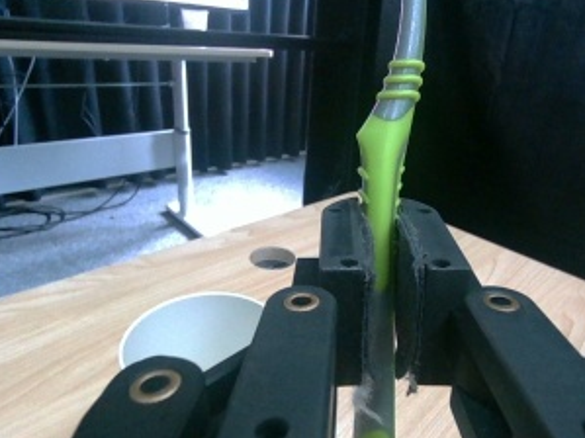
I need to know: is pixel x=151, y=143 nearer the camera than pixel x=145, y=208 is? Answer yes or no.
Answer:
Yes
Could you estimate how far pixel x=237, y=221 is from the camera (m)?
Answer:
1.84 m
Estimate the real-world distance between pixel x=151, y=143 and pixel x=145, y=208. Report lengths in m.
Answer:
0.38 m
